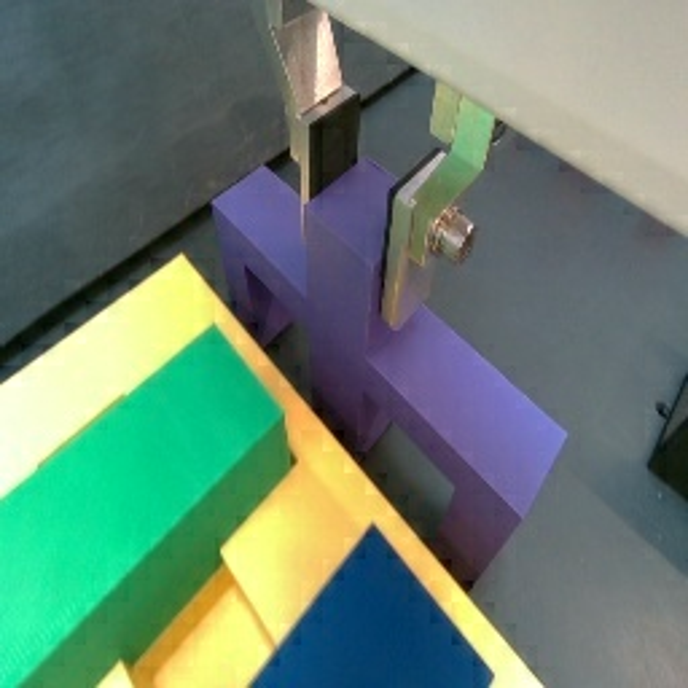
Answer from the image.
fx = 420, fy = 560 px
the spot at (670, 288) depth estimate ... 26 cm
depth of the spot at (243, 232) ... 19 cm
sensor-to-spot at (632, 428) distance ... 21 cm
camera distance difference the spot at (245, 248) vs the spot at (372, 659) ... 10 cm
